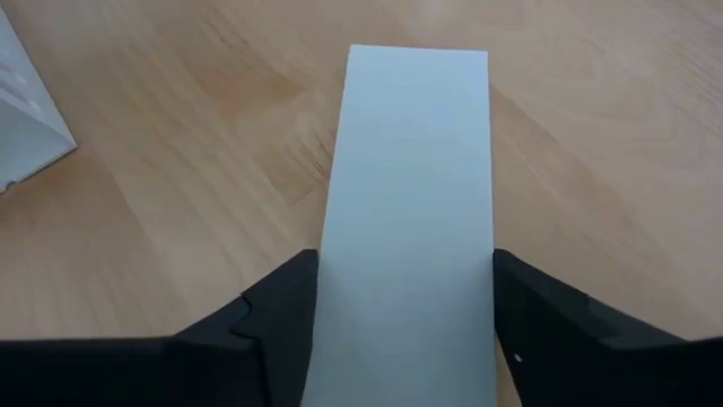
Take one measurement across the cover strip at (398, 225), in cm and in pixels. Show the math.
True span ≈ 4.8 cm
Opposite edges: (324, 225), (491, 225)
Apparent span = 491 − 324 = 167 px
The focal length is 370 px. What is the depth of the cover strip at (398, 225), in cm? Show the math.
Distance from the camera = focal length × true span / apparent span = 370 × 4.8 / 167 = 10.6 cm
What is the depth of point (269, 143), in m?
0.118
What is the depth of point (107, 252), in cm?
11.0
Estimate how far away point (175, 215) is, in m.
0.113
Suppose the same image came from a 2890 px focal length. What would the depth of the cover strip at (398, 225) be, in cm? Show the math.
Distance from the camera = focal length × true span / apparent span = 2890 × 4.8 / 167 = 83.1 cm
